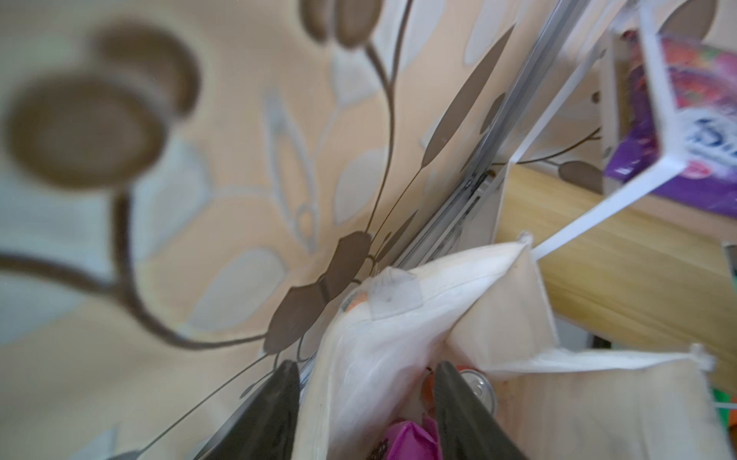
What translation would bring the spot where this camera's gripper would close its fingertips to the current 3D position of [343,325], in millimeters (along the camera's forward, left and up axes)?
(77, 16, -9)

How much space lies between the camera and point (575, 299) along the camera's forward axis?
30.0cm

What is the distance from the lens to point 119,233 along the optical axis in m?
0.081

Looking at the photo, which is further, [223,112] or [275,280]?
[275,280]

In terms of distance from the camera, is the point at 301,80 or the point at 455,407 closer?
the point at 455,407

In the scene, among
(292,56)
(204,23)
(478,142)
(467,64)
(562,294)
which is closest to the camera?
(204,23)

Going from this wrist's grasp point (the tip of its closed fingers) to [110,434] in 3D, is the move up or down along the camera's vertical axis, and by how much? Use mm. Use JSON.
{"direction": "down", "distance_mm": 51}

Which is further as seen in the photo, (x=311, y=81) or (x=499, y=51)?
(x=499, y=51)

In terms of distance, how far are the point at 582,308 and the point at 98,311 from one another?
402 millimetres

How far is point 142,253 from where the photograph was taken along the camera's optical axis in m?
0.091

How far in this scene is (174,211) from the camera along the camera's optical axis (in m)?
0.091

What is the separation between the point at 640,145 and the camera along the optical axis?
0.152m

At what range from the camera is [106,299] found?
90 millimetres

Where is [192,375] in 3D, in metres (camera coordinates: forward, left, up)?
(0.168, 0.115, -0.089)

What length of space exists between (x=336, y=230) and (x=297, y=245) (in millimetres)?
44

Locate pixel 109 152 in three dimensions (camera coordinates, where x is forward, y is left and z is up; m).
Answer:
(0.067, 0.068, 0.019)

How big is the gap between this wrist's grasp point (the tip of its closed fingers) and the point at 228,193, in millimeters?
86

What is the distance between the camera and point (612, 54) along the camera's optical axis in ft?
0.715

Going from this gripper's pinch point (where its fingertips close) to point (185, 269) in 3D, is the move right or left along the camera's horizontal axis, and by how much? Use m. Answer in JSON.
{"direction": "left", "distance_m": 0.078}

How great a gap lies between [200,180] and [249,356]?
18.4 cm

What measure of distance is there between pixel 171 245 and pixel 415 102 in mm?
169

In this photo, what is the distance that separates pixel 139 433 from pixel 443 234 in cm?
47.9

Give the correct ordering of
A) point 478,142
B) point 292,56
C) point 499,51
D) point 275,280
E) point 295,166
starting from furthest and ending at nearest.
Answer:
point 478,142, point 499,51, point 275,280, point 295,166, point 292,56

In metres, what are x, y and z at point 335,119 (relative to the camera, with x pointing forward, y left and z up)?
(0.130, 0.017, 0.052)

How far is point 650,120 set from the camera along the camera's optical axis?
0.159 m

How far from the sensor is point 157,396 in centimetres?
15.0

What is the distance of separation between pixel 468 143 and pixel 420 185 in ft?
0.505
